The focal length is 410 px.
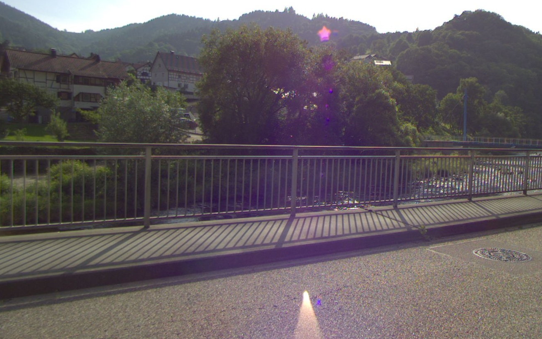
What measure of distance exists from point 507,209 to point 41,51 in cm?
7568

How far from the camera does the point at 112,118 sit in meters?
31.5

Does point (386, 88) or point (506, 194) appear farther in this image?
point (386, 88)

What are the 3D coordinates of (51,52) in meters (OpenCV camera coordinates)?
(-34.56, -18.04, 69.27)

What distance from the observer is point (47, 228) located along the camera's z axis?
1146 inches

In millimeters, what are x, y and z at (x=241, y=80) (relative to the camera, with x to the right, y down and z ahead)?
(-2944, -8900, 42834)

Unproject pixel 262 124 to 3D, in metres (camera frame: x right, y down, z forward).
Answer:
(-0.96, -5.15, 48.72)

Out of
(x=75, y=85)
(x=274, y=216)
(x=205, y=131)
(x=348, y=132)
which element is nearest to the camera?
(x=274, y=216)

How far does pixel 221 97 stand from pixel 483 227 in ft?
149

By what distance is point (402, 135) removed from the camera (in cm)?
5266

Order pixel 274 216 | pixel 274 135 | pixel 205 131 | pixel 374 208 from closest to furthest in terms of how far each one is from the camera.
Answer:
pixel 274 216 → pixel 374 208 → pixel 205 131 → pixel 274 135

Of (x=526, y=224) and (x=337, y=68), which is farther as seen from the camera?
(x=337, y=68)

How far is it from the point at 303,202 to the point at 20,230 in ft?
86.9

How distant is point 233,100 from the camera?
46.2 m

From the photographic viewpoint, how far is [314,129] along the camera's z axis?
162 feet

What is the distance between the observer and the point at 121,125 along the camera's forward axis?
106 ft

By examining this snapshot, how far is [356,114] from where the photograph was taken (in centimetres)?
5014

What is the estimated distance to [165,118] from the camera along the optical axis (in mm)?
34189

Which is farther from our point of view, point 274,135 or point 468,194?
point 274,135

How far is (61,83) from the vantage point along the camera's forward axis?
6742 cm

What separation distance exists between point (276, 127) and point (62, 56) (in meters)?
42.2

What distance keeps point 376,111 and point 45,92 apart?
140ft

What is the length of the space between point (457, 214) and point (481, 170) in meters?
2.74
